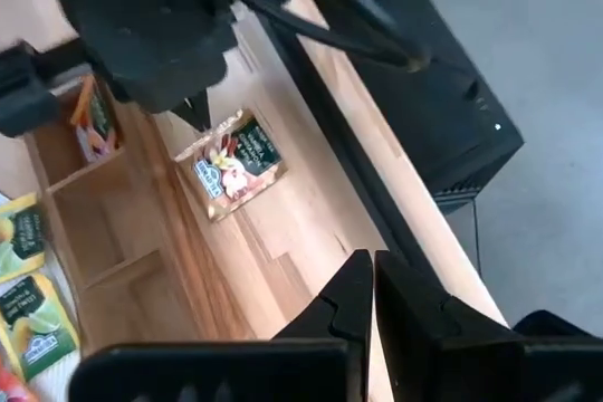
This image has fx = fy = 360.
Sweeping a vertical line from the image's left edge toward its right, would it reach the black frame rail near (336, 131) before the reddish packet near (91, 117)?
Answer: no
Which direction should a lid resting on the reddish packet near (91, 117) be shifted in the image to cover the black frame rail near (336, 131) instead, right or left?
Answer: right
